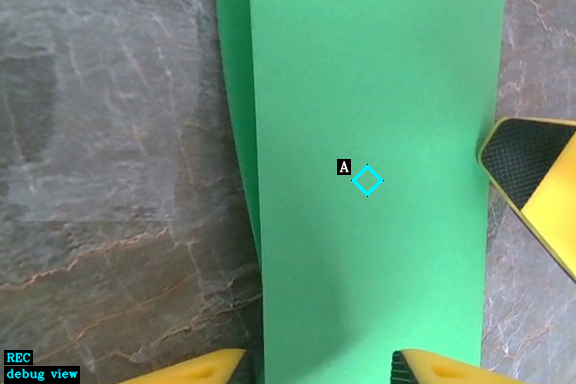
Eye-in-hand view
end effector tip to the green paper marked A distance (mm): 44
